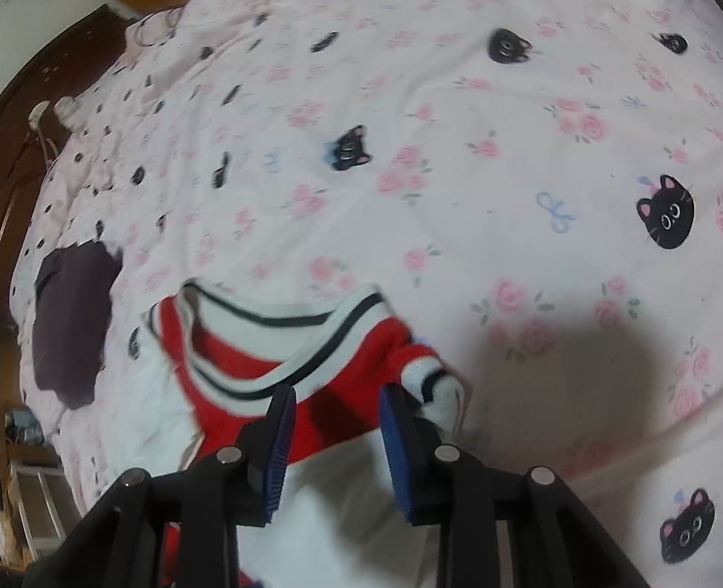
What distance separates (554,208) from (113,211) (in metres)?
0.55

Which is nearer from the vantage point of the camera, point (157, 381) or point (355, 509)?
point (355, 509)

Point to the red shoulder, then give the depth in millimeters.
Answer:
(240, 365), 167 millimeters

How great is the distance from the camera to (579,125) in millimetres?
109

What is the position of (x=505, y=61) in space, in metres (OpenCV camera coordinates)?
(0.081, -0.128, 0.133)

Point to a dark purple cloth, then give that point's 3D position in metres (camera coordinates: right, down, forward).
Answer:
(73, 323), at (-0.325, 0.029, 0.263)

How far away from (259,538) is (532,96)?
252mm

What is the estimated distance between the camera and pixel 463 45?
0.15m

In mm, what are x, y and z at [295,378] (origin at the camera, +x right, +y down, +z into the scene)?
(-29, 38, 140)

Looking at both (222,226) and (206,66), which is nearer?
(222,226)

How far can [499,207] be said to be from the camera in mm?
122

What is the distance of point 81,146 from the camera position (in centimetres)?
63.8

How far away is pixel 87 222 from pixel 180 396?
540 mm

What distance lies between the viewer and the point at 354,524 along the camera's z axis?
0.329 feet

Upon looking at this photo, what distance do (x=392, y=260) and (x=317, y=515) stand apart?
0.11 m

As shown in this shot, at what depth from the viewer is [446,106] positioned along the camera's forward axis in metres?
0.14

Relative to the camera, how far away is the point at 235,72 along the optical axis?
0.32m

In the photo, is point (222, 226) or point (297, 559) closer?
point (297, 559)

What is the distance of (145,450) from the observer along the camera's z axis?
176 mm
